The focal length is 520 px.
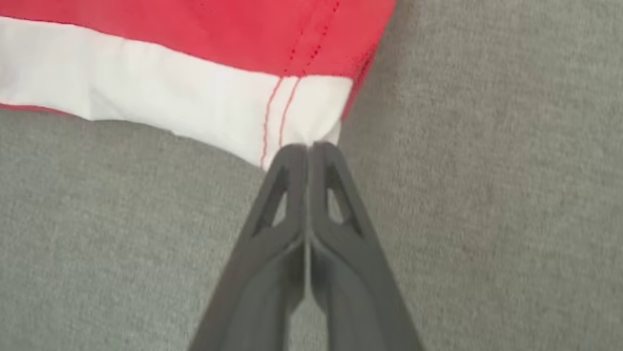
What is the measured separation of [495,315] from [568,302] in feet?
0.081

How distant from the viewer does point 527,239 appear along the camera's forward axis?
0.580ft

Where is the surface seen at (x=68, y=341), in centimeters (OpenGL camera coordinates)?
(-9.5, -6.5, -20.8)

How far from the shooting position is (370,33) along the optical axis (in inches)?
7.07

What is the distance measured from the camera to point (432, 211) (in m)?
0.185

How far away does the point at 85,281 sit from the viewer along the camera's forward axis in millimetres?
211

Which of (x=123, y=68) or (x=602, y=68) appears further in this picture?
(x=123, y=68)

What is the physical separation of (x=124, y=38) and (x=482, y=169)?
0.146 m

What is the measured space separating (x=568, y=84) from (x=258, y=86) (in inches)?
4.41

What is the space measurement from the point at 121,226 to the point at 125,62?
0.215 feet

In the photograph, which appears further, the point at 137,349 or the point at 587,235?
the point at 137,349

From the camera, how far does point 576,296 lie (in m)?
0.171

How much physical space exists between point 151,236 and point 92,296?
0.109ft

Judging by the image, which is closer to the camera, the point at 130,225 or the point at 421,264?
the point at 421,264

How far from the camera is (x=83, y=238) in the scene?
21.4 cm

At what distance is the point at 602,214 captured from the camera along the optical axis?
17.3 centimetres

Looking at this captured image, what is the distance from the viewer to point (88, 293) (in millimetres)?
209

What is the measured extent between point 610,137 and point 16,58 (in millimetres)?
234

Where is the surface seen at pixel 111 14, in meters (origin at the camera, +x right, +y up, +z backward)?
(-0.079, 0.064, -0.203)

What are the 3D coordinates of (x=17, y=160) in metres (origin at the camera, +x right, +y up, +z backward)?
(-0.128, 0.007, -0.227)

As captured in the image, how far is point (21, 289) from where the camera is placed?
21.6 centimetres
